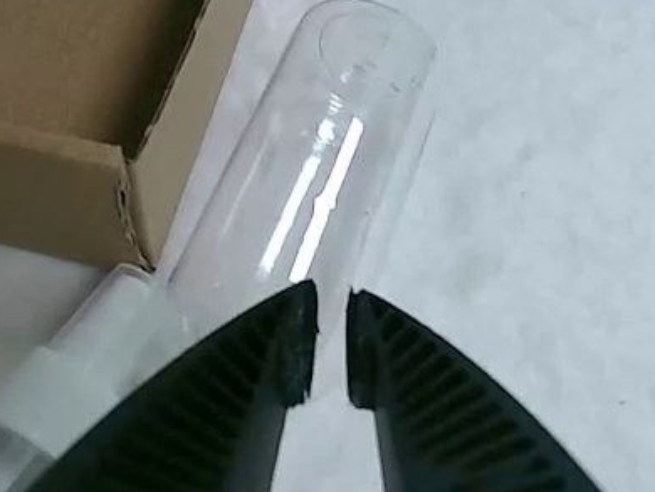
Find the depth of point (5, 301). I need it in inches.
7.1 in
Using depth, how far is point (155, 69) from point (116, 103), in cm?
1.5 cm
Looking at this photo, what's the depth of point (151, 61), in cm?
20.9 cm
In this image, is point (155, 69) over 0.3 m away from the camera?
no
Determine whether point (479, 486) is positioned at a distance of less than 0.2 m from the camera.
yes
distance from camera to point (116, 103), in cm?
20.3 cm
